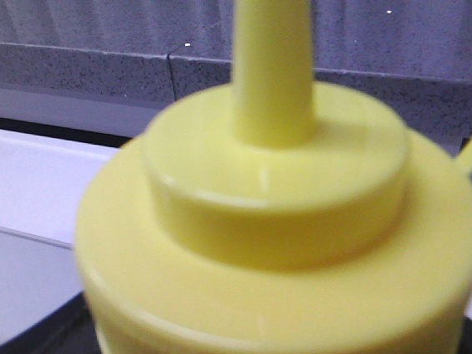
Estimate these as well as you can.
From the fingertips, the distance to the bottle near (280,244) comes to 7 centimetres.
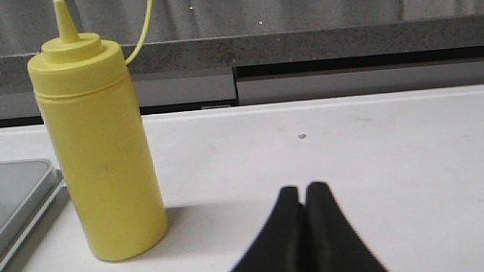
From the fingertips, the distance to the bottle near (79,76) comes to 25 centimetres.
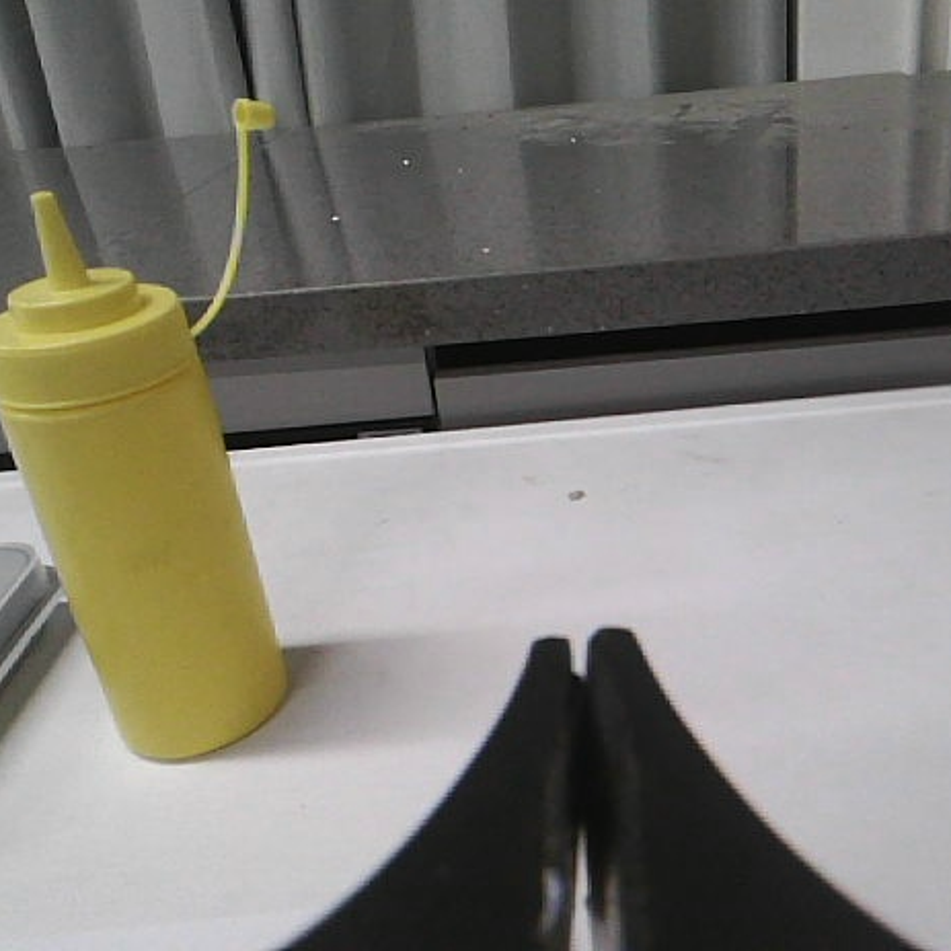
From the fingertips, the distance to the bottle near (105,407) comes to 25 centimetres.
